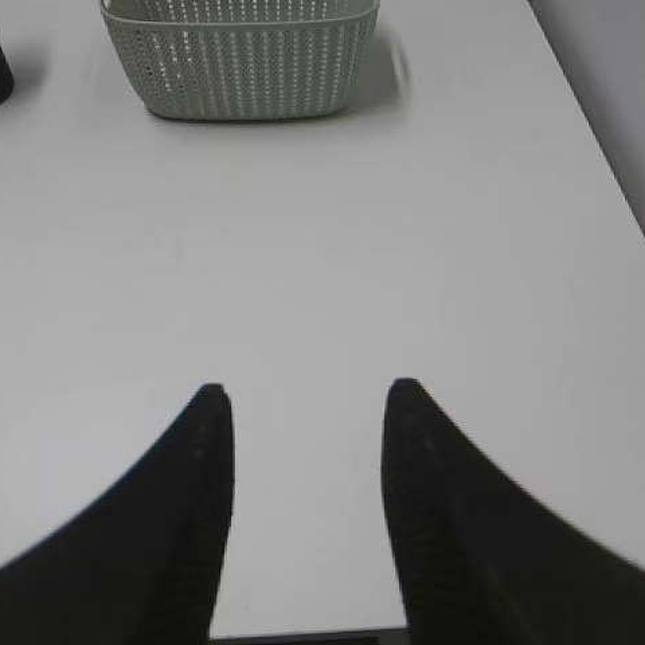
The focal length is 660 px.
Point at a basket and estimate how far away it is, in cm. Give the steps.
Position in the image: (200, 59)
Endpoints: (120, 59), (362, 59)
Apparent span = 362 - 120 = 242 px
Actual span ~ 18.3 cm
Depth = focal length * actual span / apparent span = 660 * 18.3 / 242 = 49.9 cm
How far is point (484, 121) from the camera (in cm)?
54.4
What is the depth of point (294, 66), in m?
0.497
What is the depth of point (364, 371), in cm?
38.9
